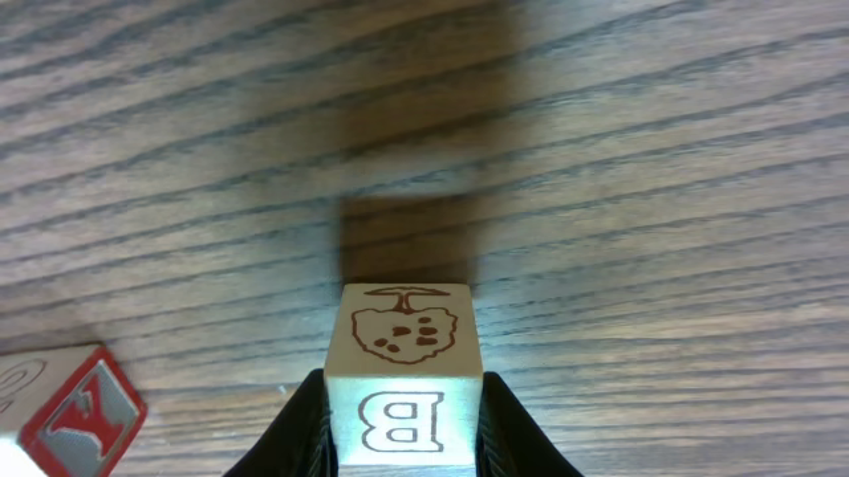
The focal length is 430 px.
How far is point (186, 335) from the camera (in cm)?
11.5
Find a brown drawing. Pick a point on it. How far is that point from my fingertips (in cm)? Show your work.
Where the fingertips would meet: pixel (419, 394), depth: about 9.5 cm
Brown drawing: pixel (402, 333), depth: about 8.9 cm
Forward = object depth - fingertip depth = 8.9 - 9.5 = -0.6 cm
Right of the fingertips: about -0.4 cm
Down from the fingertips: about -1.5 cm
Distance = sqrt(forward^2 + right^2 + down^2) = sqrt((-0.6)^2 + (-0.4)^2 + (-1.5)^2) = 1.7 cm
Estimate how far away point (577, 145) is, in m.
0.090
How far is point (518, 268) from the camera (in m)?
0.105
